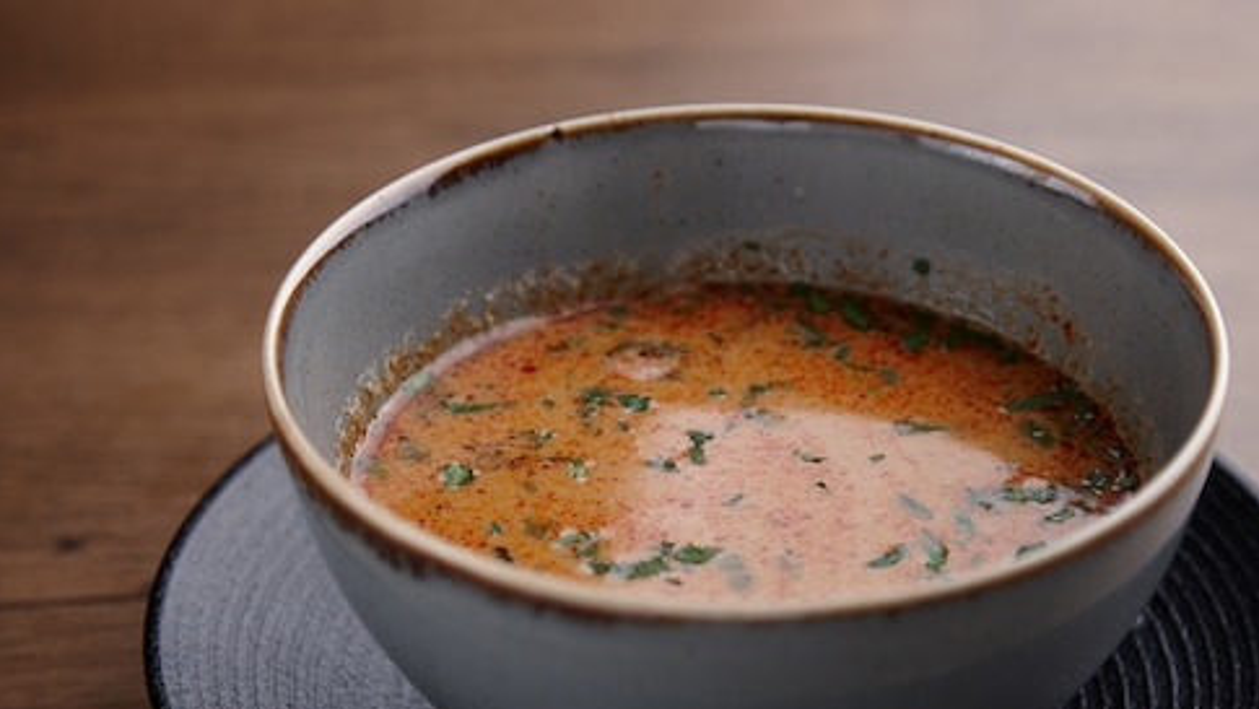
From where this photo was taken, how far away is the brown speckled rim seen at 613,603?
403 mm or so.
